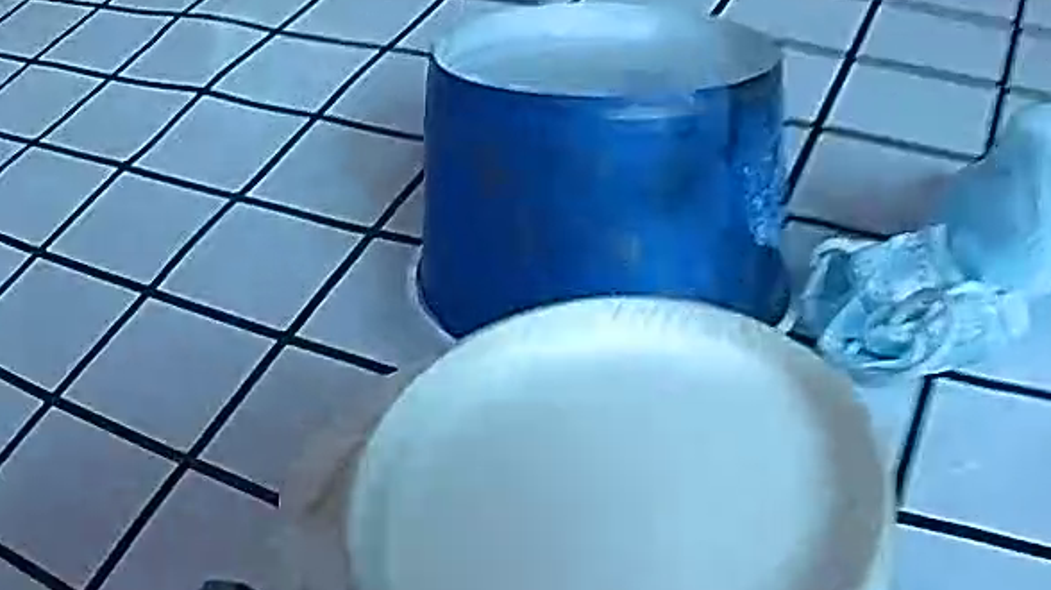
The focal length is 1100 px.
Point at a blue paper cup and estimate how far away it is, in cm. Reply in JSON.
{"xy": [596, 143], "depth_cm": 18.6}
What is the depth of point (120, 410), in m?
0.22
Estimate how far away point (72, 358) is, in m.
0.23
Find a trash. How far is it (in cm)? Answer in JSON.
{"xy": [933, 295], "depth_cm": 20.8}
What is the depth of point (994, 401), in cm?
21.6
